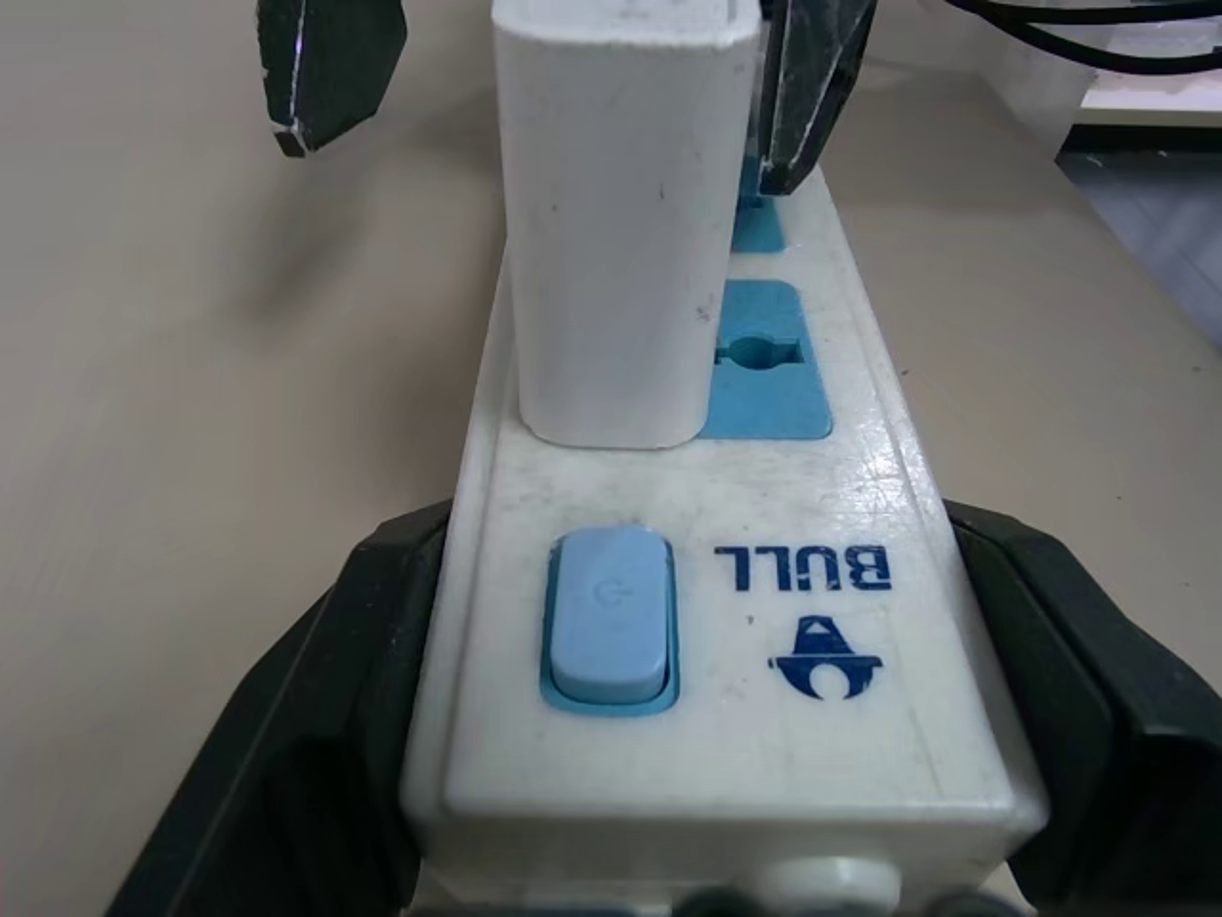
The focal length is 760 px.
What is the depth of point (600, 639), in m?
0.07
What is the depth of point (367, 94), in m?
0.13
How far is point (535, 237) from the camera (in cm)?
7.5
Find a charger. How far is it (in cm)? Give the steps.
Position in the image: (623, 209)
Edge pixels: (506, 225), (732, 225)
Size in pixels = 732 - 506 = 226 px
Actual size ≈ 2.3 cm
Distance = focal length · actual size / size in pixels = 760 · 2.3 / 226 = 7.7 cm
